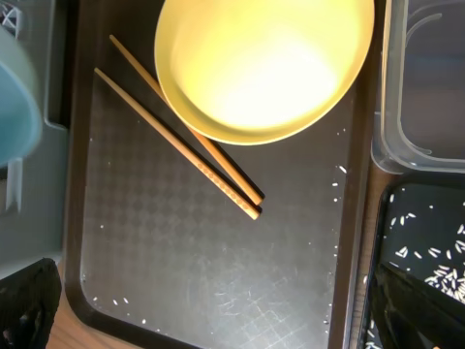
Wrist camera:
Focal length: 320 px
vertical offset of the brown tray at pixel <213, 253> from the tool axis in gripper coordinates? 4.8in down
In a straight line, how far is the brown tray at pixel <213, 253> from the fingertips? 8.1in
